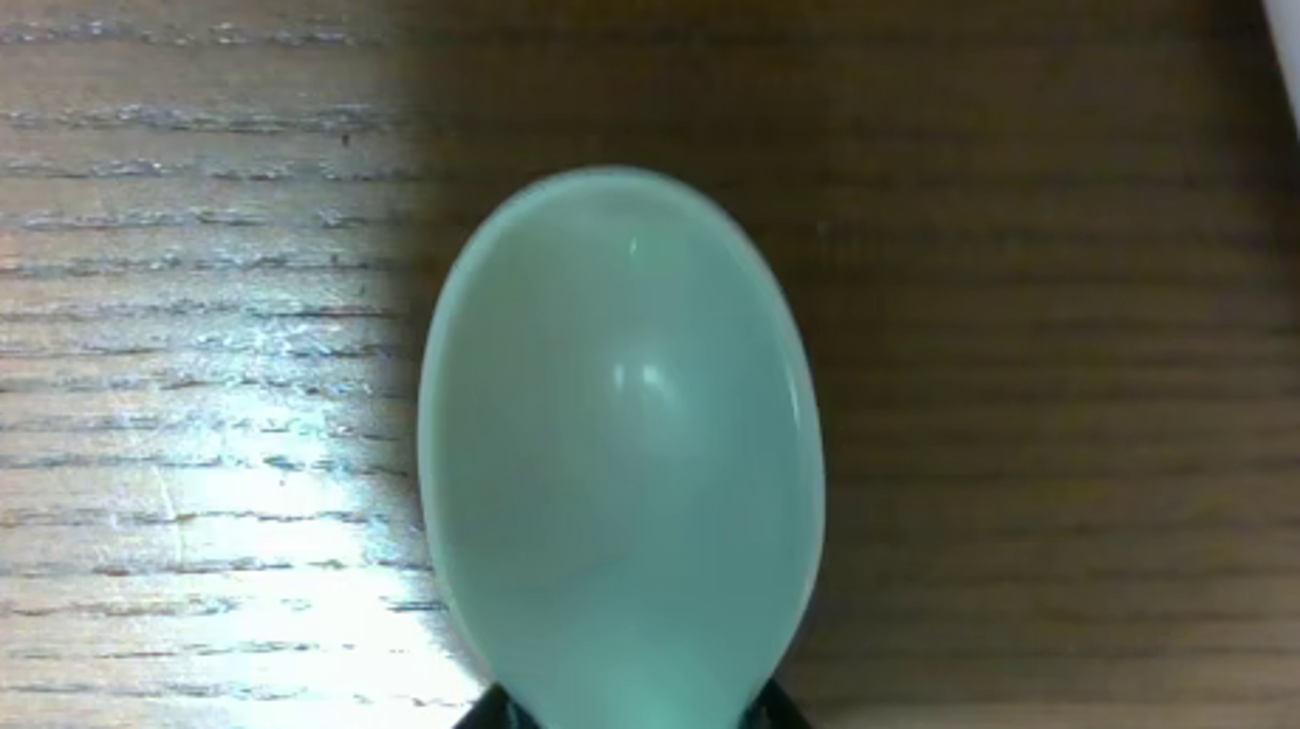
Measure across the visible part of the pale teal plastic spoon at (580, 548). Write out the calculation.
Real span: about 3.3 cm
Opposite edges: (433, 548), (818, 548)
Apparent span = 818 - 433 = 385 px
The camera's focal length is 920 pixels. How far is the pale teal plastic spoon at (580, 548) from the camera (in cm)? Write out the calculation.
Depth = focal length * real span / apparent span = 920 * 3.3 / 385 = 7.9 cm
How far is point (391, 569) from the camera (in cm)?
8.8
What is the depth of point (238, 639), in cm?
9.2
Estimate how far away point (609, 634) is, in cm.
8.0
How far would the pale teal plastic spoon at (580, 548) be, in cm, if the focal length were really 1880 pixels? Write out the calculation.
Depth = focal length * real span / apparent span = 1880 * 3.3 / 385 = 16.1 cm
